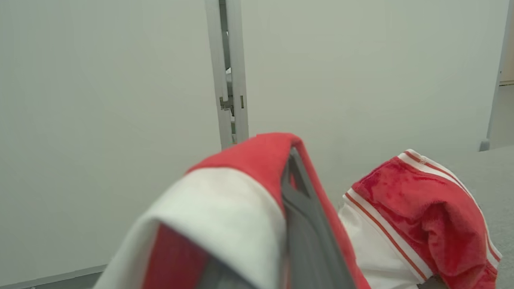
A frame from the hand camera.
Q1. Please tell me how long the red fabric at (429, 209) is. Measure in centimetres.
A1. My estimate is 15.8 cm.

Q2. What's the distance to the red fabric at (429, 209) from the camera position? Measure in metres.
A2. Roughly 0.273 m from the viewpoint.

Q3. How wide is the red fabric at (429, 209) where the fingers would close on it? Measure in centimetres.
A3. I'd estimate 7.4 cm.

